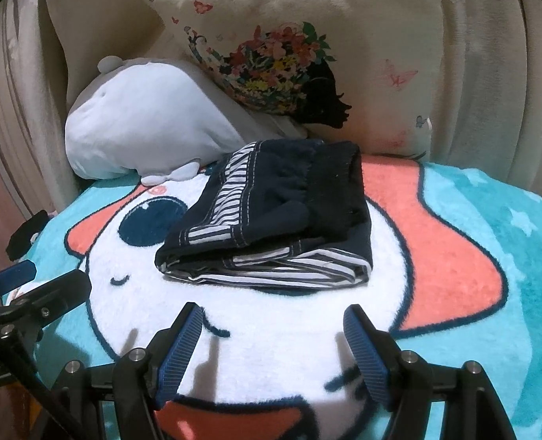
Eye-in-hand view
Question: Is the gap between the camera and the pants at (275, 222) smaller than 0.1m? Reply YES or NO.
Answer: NO

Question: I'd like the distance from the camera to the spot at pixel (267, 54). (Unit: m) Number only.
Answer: 0.227

